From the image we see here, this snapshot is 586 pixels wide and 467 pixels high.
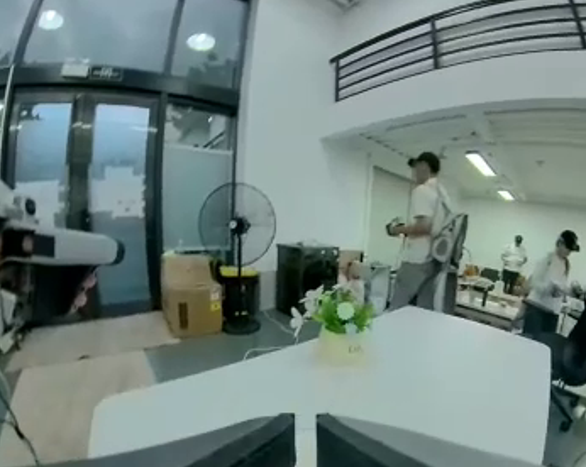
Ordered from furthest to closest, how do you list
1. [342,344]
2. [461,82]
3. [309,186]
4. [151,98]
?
[309,186]
[151,98]
[461,82]
[342,344]

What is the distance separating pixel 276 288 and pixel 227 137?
2.086 metres

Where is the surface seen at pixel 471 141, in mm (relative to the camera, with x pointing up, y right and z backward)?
(1477, 2587, -3294)

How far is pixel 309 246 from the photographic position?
2802 mm

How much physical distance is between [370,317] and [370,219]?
4.191 metres

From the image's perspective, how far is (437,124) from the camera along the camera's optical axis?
320.0 centimetres

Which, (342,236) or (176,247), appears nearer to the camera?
(176,247)

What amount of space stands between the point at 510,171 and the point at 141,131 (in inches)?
225.78

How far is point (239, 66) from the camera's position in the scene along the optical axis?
3322mm

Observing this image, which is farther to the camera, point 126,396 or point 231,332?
point 231,332

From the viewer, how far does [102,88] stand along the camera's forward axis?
2.372 m

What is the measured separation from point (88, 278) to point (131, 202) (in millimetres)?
2965

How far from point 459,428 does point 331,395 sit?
0.255 meters

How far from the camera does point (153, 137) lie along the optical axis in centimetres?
278.1

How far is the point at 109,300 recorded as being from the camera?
2.498 m

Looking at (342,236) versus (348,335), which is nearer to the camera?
(348,335)

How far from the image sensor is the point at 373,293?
379.2cm

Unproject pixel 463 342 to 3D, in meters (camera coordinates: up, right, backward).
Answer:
(-0.330, 0.552, -0.664)

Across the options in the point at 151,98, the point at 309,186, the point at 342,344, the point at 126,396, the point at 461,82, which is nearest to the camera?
the point at 126,396

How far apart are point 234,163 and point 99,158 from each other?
159.9cm

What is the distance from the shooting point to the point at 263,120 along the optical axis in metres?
3.194

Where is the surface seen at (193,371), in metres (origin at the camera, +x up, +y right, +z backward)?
(-1.004, -0.763, -1.645)

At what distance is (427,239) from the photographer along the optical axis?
1.717m
